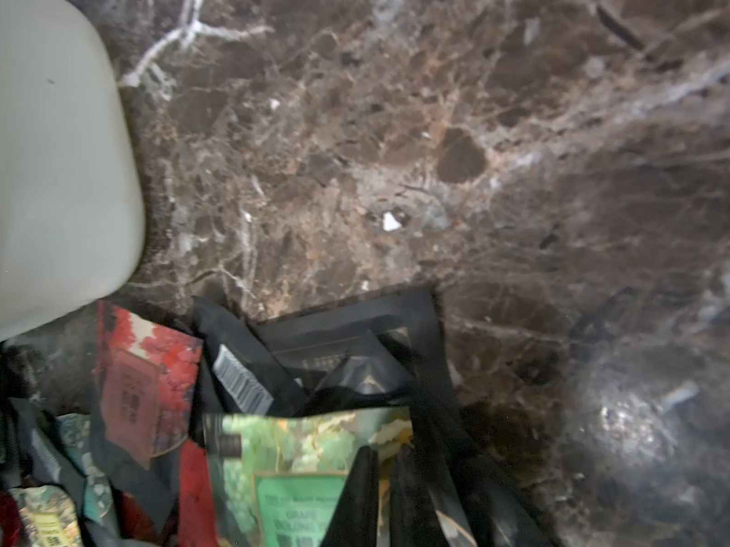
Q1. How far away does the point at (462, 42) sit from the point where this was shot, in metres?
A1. ~0.097 m

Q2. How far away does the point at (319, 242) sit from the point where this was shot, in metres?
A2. ~0.124 m

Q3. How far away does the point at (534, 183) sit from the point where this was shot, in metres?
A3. ~0.090 m

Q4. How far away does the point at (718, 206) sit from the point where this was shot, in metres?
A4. ~0.073 m

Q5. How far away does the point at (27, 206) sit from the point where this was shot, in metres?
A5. ~0.117 m

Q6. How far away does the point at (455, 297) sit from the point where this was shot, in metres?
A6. ~0.102 m

